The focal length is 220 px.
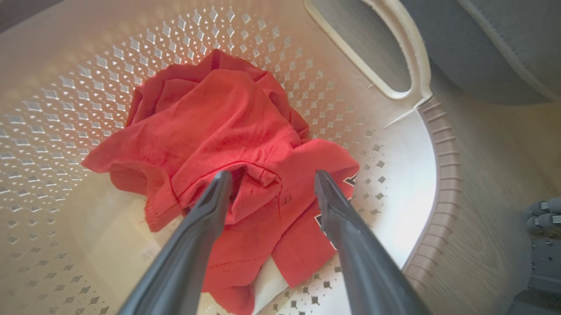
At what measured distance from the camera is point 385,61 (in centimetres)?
34.7

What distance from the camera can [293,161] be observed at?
125mm

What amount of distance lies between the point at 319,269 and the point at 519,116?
54.5 cm

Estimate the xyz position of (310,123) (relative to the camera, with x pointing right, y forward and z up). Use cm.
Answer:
(3.0, 20.8, 2.7)

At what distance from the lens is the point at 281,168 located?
12.3cm

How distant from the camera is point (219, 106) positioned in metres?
0.15

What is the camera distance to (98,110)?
166mm

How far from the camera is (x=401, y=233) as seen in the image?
131 millimetres

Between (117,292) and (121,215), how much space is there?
69 mm

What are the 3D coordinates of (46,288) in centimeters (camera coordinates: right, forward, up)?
(-18.6, 15.8, -11.0)

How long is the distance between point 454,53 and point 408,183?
226 millimetres

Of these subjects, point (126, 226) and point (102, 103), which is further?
point (126, 226)

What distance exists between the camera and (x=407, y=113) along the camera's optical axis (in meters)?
0.13

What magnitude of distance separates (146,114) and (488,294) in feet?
1.62

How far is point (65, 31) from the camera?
11.0 centimetres

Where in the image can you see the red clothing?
(219, 127)

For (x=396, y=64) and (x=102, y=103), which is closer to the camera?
(x=102, y=103)

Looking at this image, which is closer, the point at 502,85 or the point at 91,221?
the point at 91,221
